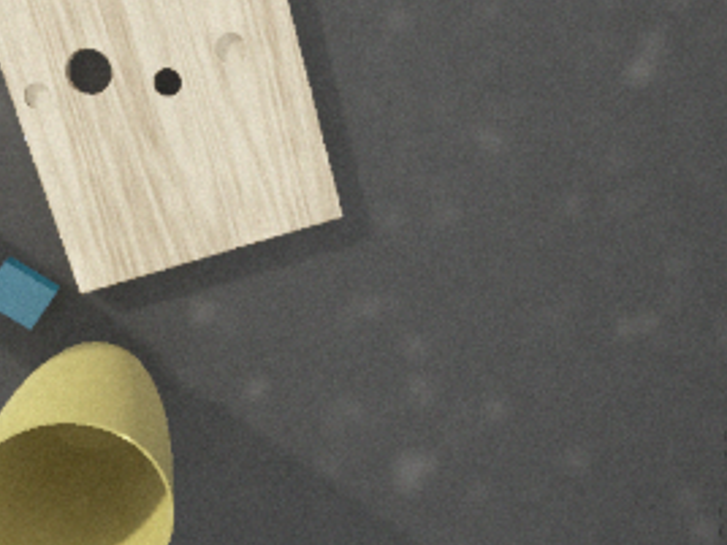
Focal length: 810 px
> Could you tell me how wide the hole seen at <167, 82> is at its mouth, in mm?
~14mm
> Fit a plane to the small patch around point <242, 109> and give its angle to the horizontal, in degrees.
~0°
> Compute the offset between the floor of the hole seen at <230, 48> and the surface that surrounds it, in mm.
~4mm
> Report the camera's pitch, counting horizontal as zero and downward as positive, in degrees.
~71°
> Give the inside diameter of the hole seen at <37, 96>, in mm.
~13mm
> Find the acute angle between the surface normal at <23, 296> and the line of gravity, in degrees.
~0°
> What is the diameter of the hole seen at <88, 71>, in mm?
~22mm
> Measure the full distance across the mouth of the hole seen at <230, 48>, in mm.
~15mm
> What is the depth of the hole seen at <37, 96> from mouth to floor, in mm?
~4mm
